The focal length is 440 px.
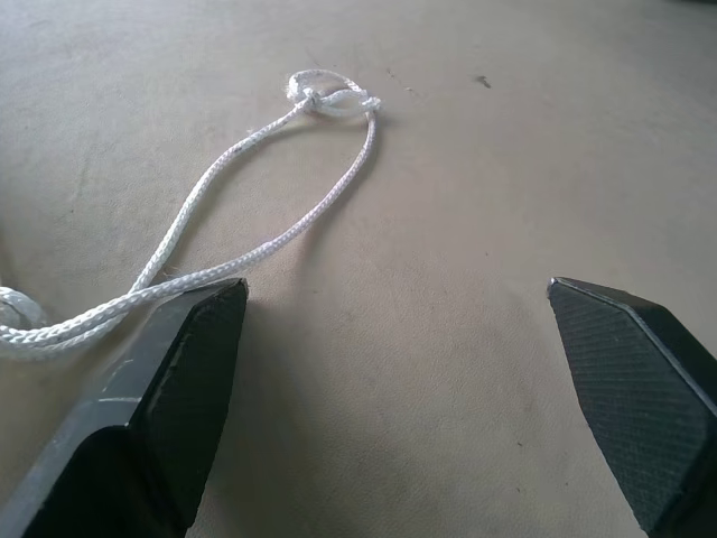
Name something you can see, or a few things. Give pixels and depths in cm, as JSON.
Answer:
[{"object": "knot", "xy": [328, 96], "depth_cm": 15.6}]

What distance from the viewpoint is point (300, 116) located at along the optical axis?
0.152 m

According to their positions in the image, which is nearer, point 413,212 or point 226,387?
point 226,387

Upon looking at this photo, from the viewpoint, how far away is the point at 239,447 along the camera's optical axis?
85 mm

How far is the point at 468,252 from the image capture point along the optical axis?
4.94 inches

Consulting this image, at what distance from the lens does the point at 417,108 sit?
0.543 feet

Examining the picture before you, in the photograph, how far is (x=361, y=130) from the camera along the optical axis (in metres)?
0.152

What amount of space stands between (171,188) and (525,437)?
11.0 centimetres

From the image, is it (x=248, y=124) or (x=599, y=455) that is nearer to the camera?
(x=599, y=455)

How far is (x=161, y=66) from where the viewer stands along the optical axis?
0.518 feet

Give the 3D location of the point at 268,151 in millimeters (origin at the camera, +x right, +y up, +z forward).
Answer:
(-29, 37, 140)

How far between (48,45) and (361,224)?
13.4cm

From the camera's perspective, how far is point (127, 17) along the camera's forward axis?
6.84 inches

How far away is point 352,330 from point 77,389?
5.7cm

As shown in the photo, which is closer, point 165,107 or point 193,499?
point 193,499

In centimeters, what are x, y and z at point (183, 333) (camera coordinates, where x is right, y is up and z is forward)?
(-2.7, -1.0, 6.9)

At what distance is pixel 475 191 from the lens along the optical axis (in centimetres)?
14.2
